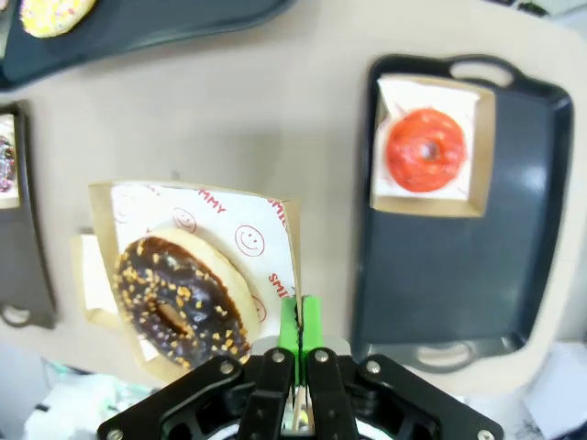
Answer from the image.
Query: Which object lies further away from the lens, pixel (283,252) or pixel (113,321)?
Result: pixel (113,321)
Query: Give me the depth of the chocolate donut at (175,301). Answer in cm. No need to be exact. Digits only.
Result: 15
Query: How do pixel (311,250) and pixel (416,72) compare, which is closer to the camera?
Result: pixel (416,72)
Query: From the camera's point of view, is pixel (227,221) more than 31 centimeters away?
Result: No
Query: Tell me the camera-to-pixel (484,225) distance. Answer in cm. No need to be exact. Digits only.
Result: 38
